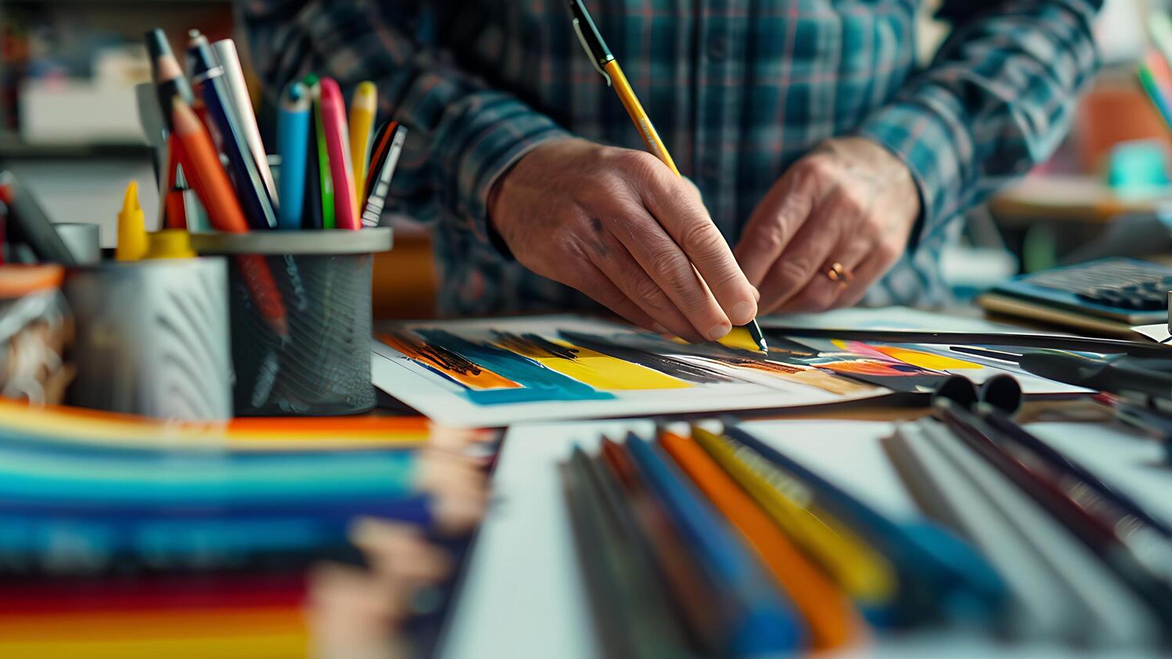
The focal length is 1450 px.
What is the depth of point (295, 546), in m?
0.447
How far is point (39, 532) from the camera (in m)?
0.447
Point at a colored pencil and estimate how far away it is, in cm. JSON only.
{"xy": [771, 549], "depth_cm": 45.0}
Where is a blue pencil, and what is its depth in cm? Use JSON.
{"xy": [904, 546], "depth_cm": 44.0}
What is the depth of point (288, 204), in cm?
64.1
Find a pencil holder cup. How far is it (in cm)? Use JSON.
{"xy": [299, 318], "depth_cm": 64.3}
